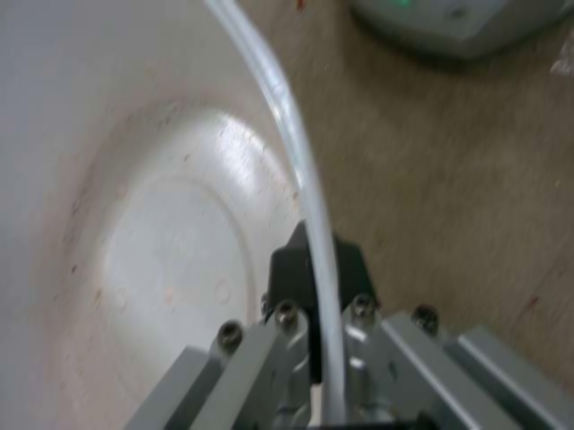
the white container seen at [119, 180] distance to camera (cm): 21.0
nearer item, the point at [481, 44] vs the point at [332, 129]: point at [481, 44]
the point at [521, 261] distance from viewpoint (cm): 58.0
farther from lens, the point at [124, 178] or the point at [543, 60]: point at [543, 60]
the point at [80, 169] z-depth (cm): 20.7
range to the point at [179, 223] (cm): 19.9
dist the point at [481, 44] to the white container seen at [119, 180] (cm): 61.7
